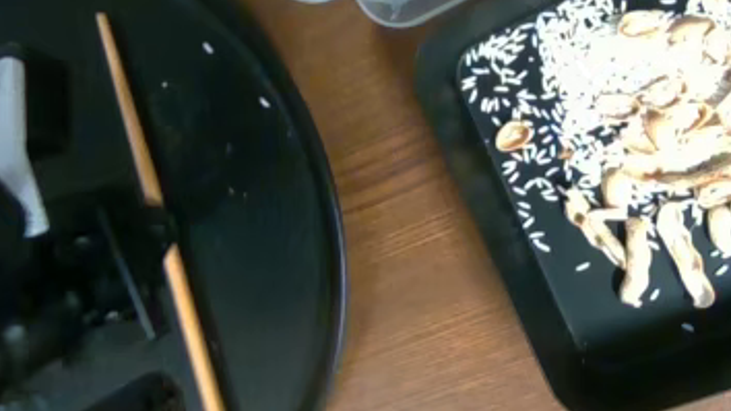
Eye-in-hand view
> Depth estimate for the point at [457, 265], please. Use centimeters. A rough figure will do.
Around 33 cm.
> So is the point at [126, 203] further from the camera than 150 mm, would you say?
Yes
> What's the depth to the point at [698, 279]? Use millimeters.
Looks like 286 mm.
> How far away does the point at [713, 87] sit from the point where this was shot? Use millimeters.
Looks like 271 mm.
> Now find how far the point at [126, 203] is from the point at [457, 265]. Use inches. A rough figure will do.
About 6 in, straight-line.
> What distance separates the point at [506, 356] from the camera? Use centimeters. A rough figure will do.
Roughly 33 cm.
